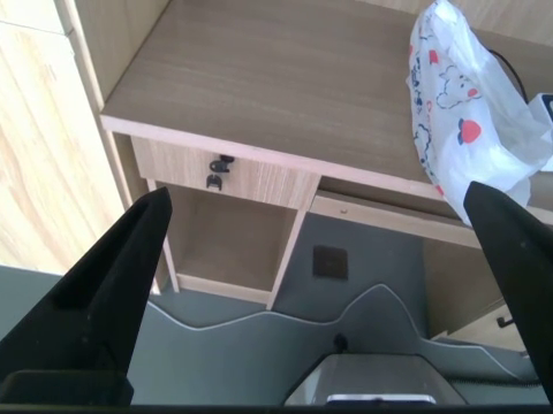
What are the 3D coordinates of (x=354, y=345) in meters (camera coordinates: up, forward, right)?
(-0.411, 1.090, 0.229)

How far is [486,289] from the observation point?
907mm

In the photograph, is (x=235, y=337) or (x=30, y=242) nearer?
(x=30, y=242)

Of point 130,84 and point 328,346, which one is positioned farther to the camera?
point 328,346

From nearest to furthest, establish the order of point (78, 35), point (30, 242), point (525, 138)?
point (78, 35)
point (525, 138)
point (30, 242)

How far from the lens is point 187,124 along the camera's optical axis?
0.518 m

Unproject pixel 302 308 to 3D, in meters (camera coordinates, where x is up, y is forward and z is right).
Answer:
(-0.310, 1.122, 0.078)

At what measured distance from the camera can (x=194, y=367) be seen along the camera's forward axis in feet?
3.258

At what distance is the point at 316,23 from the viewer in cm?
72.2

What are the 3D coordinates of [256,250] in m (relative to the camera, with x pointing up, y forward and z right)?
(-0.126, 1.069, -0.057)

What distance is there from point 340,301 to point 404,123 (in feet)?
2.297

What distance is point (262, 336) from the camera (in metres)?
1.061

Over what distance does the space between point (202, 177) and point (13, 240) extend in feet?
1.828

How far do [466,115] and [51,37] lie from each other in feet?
1.570

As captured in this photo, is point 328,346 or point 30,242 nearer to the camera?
point 30,242

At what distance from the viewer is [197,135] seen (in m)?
0.511

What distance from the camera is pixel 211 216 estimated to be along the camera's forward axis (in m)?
1.104

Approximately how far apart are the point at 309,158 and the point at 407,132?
17.8 cm

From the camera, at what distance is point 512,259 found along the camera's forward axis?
10.3 cm

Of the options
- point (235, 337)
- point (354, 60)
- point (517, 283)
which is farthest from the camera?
point (235, 337)

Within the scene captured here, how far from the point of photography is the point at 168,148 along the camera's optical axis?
55.0 cm

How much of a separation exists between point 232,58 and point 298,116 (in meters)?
0.163

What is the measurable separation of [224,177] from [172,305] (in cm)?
63.1
